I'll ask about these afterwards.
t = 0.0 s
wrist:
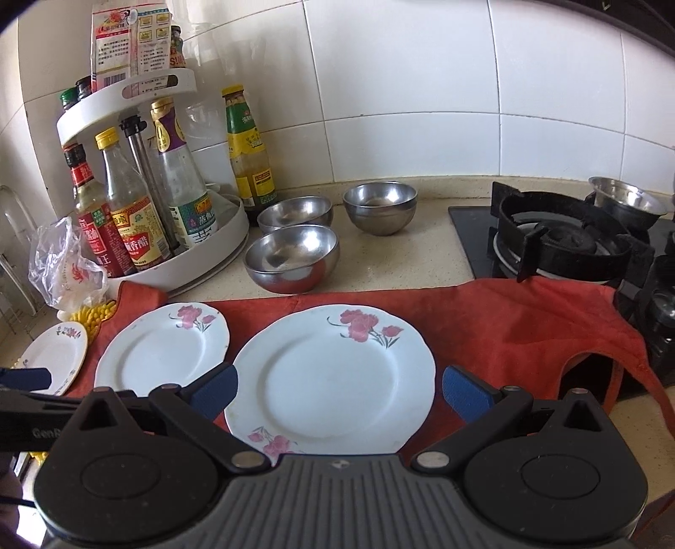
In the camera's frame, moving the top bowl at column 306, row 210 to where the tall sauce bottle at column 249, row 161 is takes 10.2 centimeters to the left, 9.6 centimeters up and 0.7 centimeters forward.
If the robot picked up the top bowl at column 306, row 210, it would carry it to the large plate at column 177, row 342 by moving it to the left in the frame.
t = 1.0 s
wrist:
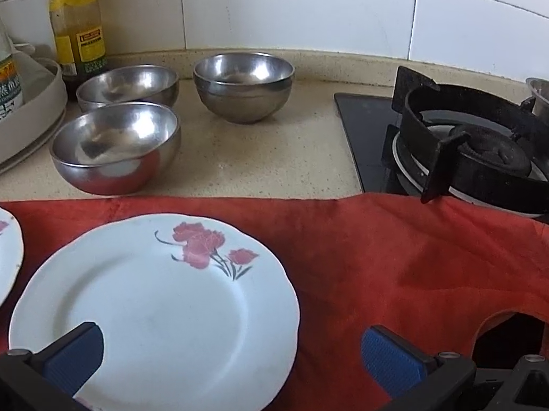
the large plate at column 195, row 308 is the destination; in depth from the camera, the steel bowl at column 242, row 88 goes closer
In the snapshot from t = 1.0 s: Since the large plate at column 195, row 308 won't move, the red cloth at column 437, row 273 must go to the left in the image to meet it.
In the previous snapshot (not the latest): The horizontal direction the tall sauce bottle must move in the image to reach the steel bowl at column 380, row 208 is right.
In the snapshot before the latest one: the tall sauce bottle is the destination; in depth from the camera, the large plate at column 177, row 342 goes farther
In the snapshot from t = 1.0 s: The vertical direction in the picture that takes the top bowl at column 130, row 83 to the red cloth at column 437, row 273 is down.
